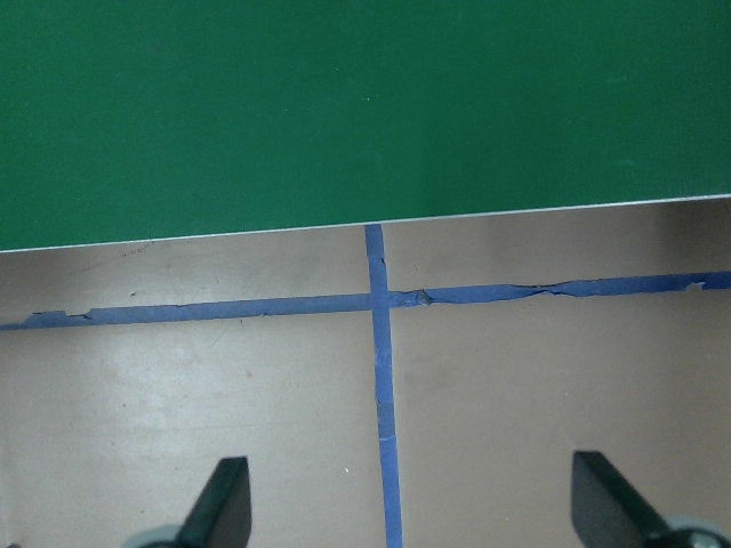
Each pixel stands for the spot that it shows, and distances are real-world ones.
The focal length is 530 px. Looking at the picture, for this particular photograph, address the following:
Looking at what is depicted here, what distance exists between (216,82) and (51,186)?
3.54 inches

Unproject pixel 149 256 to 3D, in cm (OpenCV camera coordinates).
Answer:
(-12.9, -1.1, 31.4)

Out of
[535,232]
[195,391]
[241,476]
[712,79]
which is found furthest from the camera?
[195,391]

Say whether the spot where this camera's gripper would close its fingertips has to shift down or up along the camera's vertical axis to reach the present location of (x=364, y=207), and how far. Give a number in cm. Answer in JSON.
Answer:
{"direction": "up", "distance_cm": 8.7}

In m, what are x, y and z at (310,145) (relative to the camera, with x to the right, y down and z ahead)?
(-0.025, -0.056, 0.233)

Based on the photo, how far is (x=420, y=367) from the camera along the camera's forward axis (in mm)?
314

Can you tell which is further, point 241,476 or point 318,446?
point 318,446

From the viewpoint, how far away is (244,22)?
9.02 inches

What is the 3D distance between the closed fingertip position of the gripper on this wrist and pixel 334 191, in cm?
12.3

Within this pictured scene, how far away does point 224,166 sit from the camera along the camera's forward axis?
236 mm

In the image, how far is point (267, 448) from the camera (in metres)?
0.325

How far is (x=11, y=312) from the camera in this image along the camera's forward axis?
12.70 inches

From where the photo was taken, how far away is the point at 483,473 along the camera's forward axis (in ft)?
1.049

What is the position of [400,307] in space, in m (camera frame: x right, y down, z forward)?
(0.019, 0.020, 0.310)

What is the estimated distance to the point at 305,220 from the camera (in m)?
0.236

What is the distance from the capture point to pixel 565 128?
0.743 feet

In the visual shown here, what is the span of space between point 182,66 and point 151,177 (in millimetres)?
51

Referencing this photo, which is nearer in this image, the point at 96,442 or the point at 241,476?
the point at 241,476

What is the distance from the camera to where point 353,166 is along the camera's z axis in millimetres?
233

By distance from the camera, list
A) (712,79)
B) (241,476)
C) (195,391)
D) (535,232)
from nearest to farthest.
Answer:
(241,476) → (712,79) → (535,232) → (195,391)

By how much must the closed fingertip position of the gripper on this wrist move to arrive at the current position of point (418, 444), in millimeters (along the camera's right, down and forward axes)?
(19, 45, 159)

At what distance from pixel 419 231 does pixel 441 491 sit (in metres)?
0.158

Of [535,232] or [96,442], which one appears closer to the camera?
[535,232]

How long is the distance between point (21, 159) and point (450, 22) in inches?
7.93

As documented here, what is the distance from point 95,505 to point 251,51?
0.293 metres

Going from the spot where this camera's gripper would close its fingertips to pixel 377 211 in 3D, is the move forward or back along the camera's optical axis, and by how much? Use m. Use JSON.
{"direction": "forward", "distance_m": 0.074}

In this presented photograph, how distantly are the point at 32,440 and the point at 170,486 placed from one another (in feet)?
0.302
